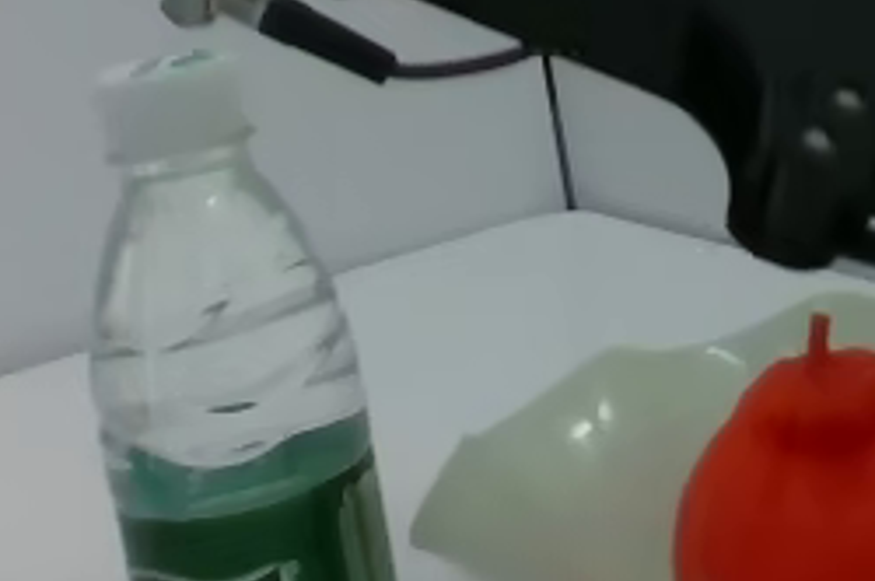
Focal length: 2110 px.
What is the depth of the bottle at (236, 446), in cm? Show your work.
Physical size ≈ 5.8 cm
Edges: (107, 469), (369, 423)
Apparent size = √((369 - 107)² + (469 - 423)²) = 266 px
Distance = focal length · physical size / apparent size = 2110 · 5.8 / 266 = 46.0 cm
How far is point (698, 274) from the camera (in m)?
0.885
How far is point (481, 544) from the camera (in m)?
0.523
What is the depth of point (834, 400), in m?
0.517
